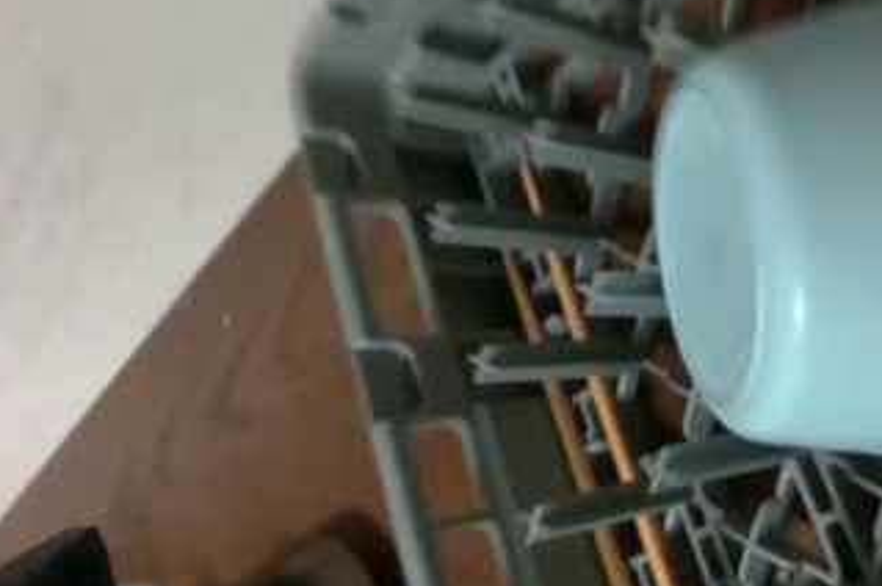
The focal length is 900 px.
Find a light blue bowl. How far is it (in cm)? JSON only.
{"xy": [841, 255], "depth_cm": 18.3}
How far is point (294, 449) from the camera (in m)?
0.547
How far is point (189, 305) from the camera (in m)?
0.656
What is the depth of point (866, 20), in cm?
19.8
